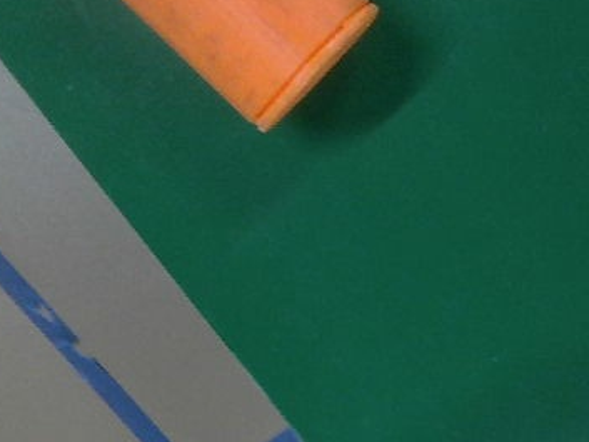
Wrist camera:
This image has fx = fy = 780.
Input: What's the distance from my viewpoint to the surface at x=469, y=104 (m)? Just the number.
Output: 0.22
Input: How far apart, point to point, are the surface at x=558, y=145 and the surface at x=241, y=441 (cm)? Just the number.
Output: 18
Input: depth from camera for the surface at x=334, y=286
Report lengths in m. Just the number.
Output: 0.24
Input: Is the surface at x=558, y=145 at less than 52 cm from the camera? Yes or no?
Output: yes
